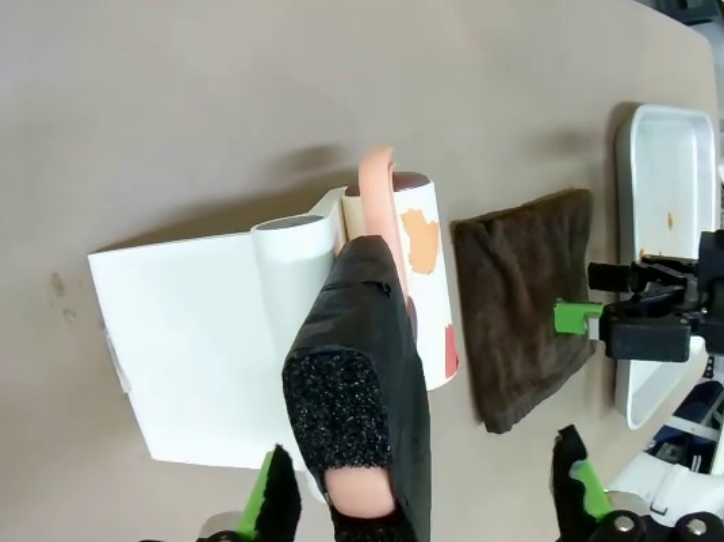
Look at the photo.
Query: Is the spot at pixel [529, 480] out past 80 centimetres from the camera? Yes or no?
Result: No.
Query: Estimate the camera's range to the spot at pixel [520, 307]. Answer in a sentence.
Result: The depth is 34.1 centimetres.
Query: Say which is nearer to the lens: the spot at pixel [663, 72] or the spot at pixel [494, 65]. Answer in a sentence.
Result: The spot at pixel [494, 65] is closer.
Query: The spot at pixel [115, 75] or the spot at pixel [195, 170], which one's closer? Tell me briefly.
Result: Looks like the spot at pixel [115, 75].
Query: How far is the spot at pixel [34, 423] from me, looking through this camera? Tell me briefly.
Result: 18.1 centimetres, roughly.
